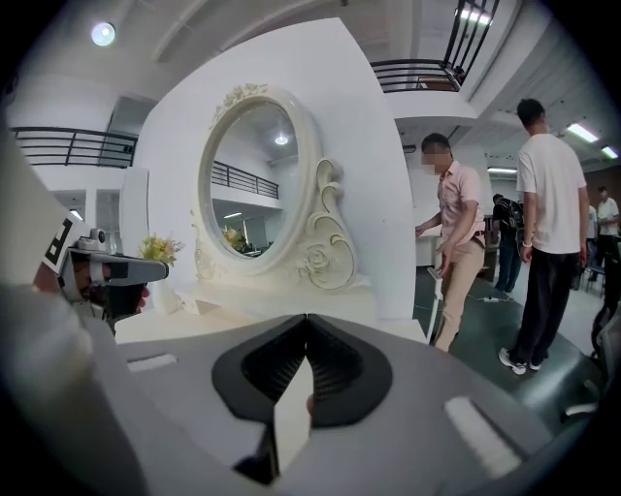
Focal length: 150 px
(1) Would you say the spot at (370, 147) is behind the spot at (214, 255), depth-wise, from the camera's view?
Solution: No.
(2) Please report the distance between the lens and the spot at (244, 141).
Solution: About 45.7 centimeters.
(3) How far from the camera would you say the spot at (230, 315) is?
Solution: About 46.0 centimeters.
(4) At what distance from the camera does the spot at (194, 225) appear?
Solution: About 53.4 centimeters.
(5) Camera distance of the spot at (235, 294)?
Solution: About 41.7 centimeters.
